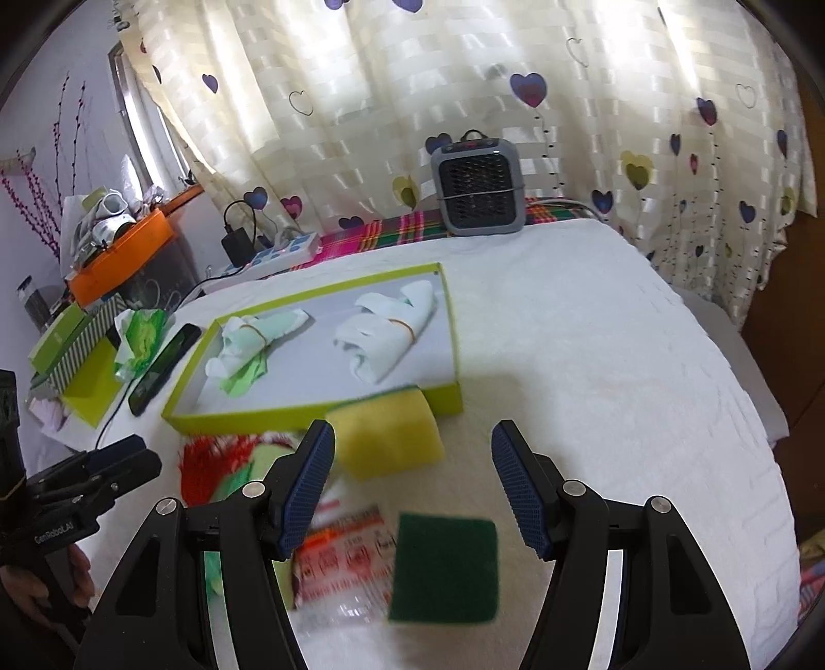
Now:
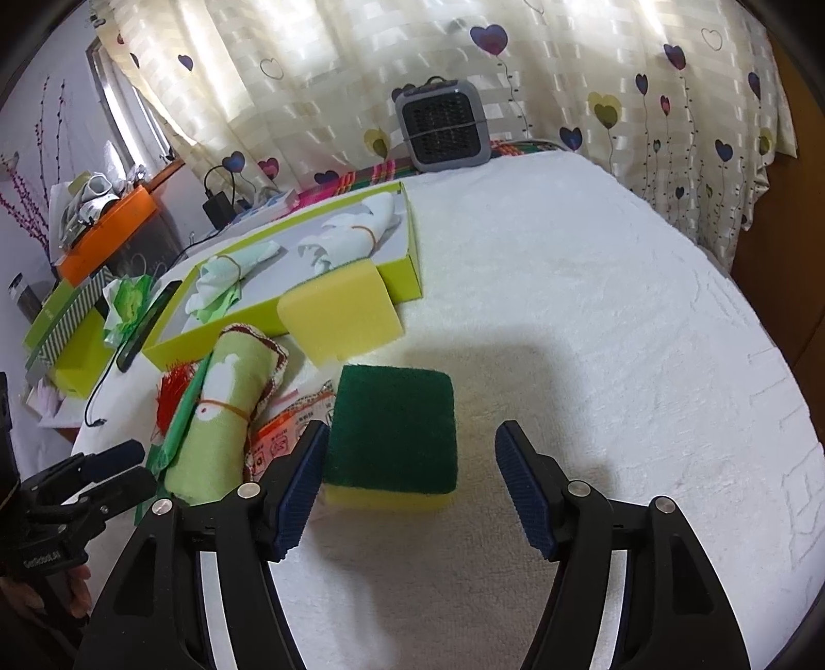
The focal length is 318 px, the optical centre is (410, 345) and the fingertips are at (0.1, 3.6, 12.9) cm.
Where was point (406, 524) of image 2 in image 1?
[447, 633]
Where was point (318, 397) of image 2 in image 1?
[365, 521]
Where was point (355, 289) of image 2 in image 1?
[404, 425]
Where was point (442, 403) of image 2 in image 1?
[487, 551]
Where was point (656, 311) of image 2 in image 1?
[678, 438]
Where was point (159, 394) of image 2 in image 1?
[181, 461]
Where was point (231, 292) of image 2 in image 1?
[255, 363]
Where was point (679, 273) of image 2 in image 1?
[704, 391]
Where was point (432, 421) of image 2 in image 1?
[477, 567]
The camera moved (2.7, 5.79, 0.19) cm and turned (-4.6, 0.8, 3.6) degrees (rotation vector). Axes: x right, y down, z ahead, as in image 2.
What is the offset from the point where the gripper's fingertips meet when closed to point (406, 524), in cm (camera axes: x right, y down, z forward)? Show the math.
Match in image 1: (447, 633)
Lens distortion: too large to triangulate
Depth: about 11.8 cm
Right of the camera: about -0.2 cm
Down from the camera: about 7.5 cm
Offset = (right, down, depth) - fingertips = (-0.2, 7.5, 11.8) - (0.1, 3.6, 12.9) = (-0.3, 3.9, -1.1) cm
If I closed now, would that point be between the fingertips? no
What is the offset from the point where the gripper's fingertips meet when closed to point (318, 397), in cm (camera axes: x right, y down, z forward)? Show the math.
Match in image 1: (365, 521)
Lens distortion: too large to triangulate
Depth: about 15.9 cm
Right of the camera: about -4.8 cm
Down from the camera: about 2.7 cm
Offset = (right, down, depth) - fingertips = (-4.8, 2.7, 15.9) - (0.1, 3.6, 12.9) = (-4.9, -0.9, 3.0) cm
If I closed now, would that point be between the fingertips? no
